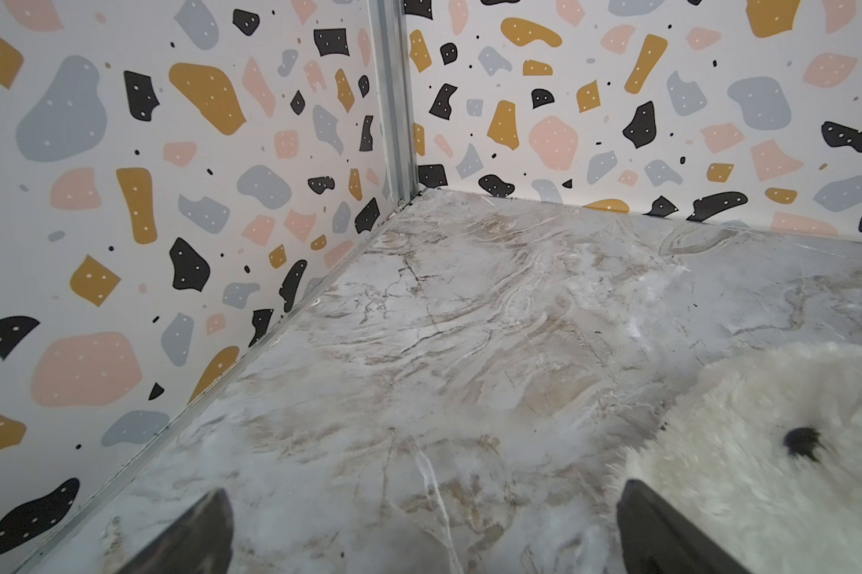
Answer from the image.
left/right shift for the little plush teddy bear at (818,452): right 0.137 m
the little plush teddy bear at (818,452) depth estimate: 0.133 m
